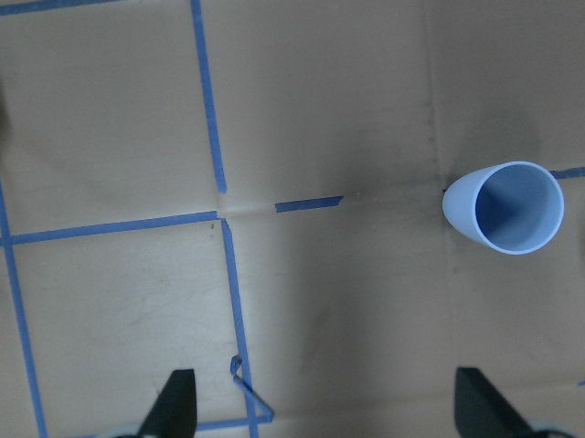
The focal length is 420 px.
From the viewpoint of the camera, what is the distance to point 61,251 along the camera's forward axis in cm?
46.1

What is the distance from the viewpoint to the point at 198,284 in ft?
1.53

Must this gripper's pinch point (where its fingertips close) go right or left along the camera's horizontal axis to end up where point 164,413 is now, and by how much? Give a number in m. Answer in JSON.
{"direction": "left", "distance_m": 0.048}

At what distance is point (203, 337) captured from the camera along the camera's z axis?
471 millimetres

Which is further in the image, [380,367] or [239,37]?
[380,367]

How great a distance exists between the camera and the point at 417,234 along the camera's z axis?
18.19 inches

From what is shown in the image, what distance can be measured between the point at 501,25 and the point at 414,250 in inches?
10.01

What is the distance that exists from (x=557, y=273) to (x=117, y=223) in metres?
0.49

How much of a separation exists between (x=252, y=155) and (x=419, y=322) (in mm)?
260

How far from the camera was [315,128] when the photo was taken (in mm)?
451

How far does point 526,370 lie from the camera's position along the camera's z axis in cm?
47.7

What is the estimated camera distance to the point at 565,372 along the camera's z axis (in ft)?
1.57

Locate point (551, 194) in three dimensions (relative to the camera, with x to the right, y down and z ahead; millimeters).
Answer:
(220, -20, 364)

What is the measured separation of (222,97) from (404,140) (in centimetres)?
19.9

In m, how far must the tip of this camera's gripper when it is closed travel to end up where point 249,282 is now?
0.31

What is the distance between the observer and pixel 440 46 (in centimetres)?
44.4

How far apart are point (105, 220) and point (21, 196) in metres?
0.09

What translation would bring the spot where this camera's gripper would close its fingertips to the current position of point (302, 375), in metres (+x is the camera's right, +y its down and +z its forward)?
(-0.006, 0.119, 0.315)

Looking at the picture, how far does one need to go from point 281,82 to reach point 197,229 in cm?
18.1

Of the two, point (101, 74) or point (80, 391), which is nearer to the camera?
point (101, 74)

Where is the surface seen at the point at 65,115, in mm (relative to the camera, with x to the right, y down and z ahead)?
(-245, -109, 448)

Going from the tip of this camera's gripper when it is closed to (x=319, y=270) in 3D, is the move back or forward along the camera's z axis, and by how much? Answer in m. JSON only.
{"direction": "forward", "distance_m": 0.304}

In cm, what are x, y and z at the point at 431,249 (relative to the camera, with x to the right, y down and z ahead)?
(14.8, 3.4, 46.4)

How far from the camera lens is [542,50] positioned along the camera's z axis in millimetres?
445

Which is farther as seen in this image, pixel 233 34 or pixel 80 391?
pixel 80 391
